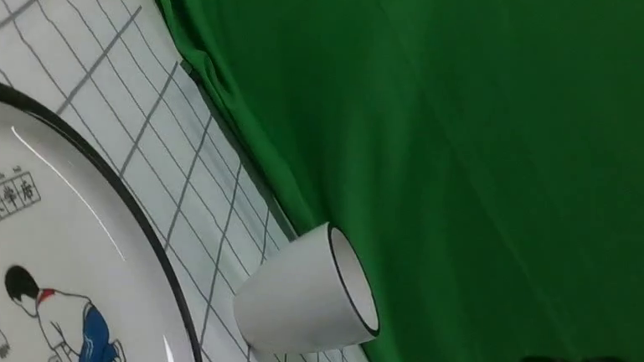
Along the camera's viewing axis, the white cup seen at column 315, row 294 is 17 inches out.
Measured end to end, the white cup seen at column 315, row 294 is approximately 4 inches.
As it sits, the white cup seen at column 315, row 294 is 3 inches tall.
